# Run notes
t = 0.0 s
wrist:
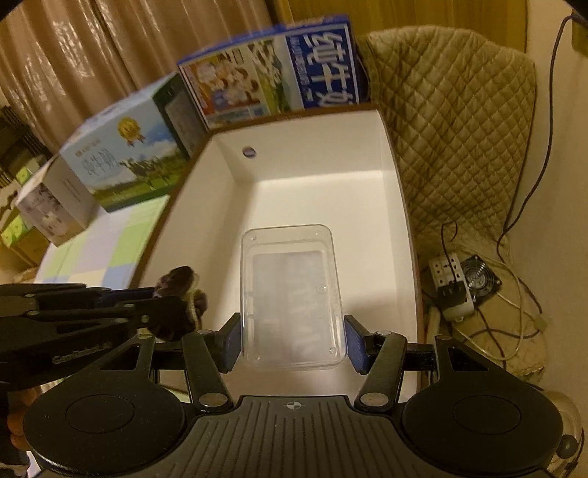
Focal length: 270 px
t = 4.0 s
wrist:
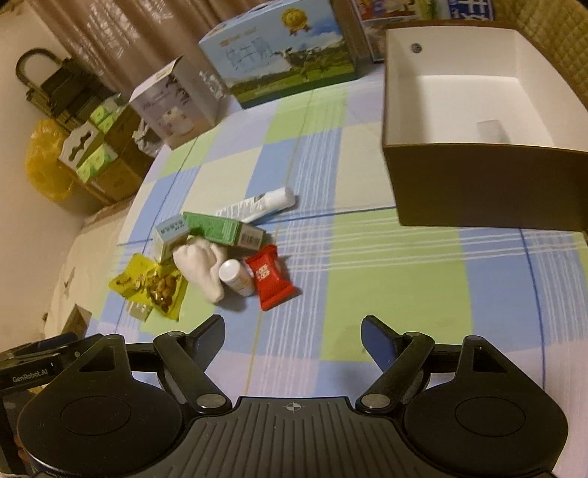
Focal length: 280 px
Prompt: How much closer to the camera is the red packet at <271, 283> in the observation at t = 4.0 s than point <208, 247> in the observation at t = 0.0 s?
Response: 0.061m

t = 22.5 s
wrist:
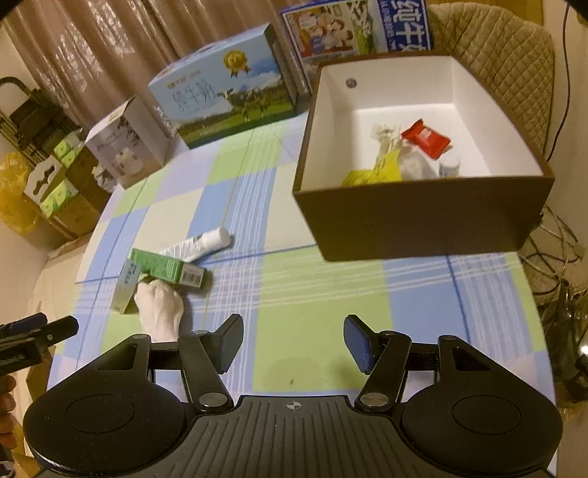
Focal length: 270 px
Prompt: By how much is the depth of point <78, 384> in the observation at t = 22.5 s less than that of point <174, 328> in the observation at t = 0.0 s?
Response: 0.133m

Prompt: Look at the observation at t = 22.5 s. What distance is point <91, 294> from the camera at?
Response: 0.445m

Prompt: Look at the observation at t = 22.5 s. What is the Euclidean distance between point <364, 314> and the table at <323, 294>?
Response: 0.052m

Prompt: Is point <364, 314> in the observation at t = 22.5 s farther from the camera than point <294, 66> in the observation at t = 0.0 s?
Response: No

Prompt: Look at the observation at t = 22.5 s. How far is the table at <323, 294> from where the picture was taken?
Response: 0.299m

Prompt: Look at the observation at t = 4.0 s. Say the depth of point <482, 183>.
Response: 0.200m

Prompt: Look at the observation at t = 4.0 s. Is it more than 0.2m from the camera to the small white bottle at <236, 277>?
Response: Yes

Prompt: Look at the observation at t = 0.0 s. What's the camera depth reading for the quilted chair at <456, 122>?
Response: 0.425m

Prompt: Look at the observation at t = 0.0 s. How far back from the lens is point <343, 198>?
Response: 0.380m

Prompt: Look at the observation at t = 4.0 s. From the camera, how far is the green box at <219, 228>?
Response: 0.331m

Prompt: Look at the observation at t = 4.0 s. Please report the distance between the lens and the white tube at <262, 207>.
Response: 0.370m

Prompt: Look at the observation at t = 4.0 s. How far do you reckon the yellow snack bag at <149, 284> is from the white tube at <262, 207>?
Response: 0.189m

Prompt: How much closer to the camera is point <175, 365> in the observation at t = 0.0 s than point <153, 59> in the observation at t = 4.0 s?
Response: 1.213m

